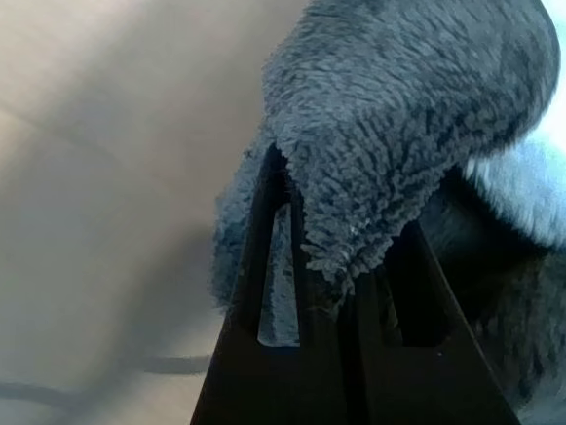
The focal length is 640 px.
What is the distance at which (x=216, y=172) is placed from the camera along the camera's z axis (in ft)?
0.610

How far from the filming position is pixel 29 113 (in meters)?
0.195

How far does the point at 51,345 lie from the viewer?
8.57 inches

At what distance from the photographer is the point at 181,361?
0.207 meters

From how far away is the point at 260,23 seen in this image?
17.0 centimetres

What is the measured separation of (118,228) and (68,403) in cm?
7.0

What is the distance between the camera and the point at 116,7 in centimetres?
17.8

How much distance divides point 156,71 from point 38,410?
0.430 ft

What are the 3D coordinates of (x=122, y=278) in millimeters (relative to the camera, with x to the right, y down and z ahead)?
(-52, 21, 204)

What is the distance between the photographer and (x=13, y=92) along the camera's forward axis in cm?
19.4

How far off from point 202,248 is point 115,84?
0.182 feet

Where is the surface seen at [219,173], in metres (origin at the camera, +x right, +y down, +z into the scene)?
(-0.019, -0.012, 0.186)

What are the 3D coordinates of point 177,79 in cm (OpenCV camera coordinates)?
(-3.1, -3.8, 18.0)

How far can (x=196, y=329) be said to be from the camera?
20.3 centimetres

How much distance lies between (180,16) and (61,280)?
96 mm

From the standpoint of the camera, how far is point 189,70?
7.03 inches

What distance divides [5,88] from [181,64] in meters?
0.060
